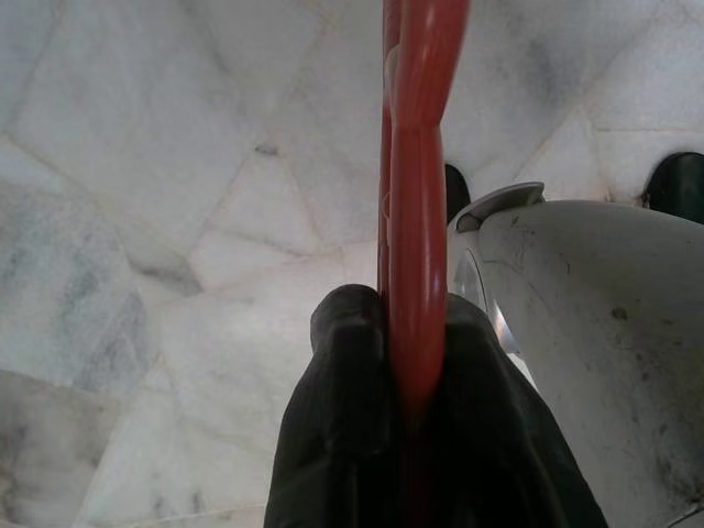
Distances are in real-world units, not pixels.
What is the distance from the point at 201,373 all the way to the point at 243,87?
1.472ft

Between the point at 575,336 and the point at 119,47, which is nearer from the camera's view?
the point at 575,336

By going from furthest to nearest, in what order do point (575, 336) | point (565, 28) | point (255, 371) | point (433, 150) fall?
1. point (255, 371)
2. point (565, 28)
3. point (575, 336)
4. point (433, 150)

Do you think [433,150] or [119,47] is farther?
[119,47]

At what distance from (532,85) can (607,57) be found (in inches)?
3.71

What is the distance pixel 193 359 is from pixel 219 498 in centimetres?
27.4

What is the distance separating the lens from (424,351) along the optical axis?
62 mm

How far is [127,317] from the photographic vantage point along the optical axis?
0.72 metres

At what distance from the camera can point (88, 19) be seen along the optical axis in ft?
2.02

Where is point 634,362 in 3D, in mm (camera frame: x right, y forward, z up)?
(69, 112, -24)

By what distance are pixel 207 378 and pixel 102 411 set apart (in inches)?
8.52

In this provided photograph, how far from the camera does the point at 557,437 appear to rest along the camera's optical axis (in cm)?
5.8

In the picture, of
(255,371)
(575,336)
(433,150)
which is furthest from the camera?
(255,371)

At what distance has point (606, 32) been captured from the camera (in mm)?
552

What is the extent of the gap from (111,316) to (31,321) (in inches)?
5.98

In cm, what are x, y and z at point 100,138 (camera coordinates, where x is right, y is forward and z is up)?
(-37.9, 65.5, 18.7)

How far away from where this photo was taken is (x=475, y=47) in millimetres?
569

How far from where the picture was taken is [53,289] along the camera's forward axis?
2.381 ft

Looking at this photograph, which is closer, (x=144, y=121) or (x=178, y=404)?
(x=144, y=121)

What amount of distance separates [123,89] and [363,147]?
1.164 feet

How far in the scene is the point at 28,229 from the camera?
70.7cm

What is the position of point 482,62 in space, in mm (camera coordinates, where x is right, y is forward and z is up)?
(160, 572, 260)

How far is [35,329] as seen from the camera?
2.455 feet
